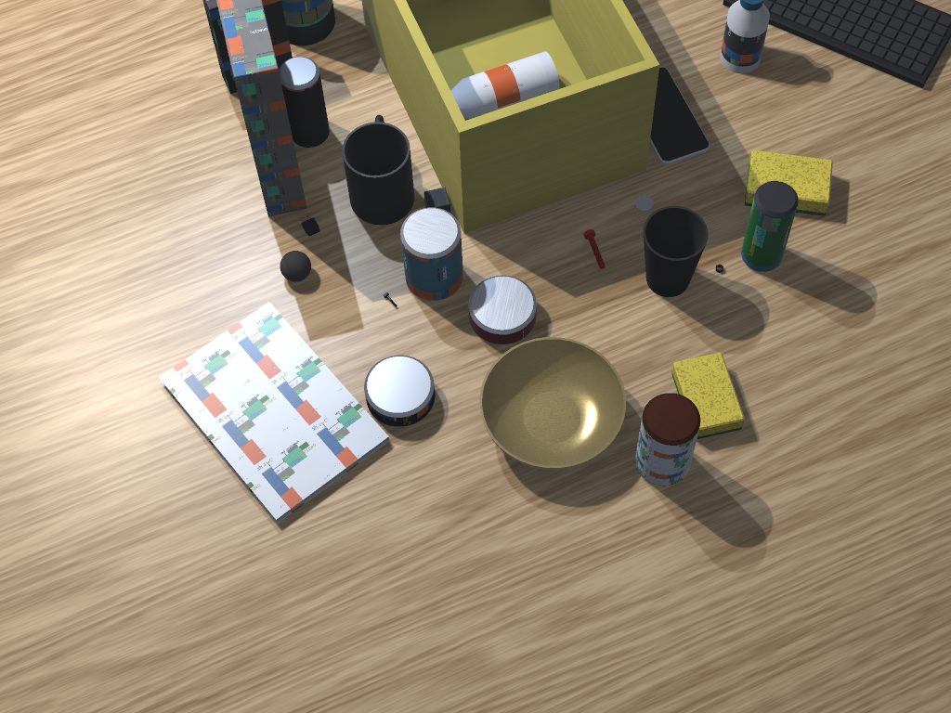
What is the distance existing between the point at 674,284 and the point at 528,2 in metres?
0.52

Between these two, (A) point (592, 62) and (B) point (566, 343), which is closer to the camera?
(B) point (566, 343)

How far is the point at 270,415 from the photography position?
192.1cm

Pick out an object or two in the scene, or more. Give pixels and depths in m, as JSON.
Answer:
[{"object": "can", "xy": [399, 391], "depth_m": 1.910}, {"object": "coin", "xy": [644, 203], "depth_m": 2.070}]

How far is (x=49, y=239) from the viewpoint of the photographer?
2065mm

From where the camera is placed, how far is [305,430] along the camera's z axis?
191.1 centimetres

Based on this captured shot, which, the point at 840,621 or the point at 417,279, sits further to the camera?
the point at 417,279

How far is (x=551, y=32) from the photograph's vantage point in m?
2.21

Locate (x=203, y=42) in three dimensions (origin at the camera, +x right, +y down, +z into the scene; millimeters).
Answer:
(-381, -441, 2215)

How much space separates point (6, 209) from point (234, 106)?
0.33 m

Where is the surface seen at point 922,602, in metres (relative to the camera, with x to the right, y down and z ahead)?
(0.511, 0.282, 1.807)

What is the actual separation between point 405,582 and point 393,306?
0.37 metres

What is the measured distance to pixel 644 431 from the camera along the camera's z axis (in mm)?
1795

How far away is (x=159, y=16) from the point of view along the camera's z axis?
2239 mm

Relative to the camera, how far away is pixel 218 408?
75.86 inches

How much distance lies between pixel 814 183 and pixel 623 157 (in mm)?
249

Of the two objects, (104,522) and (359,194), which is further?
(359,194)

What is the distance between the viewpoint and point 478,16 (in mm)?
2224
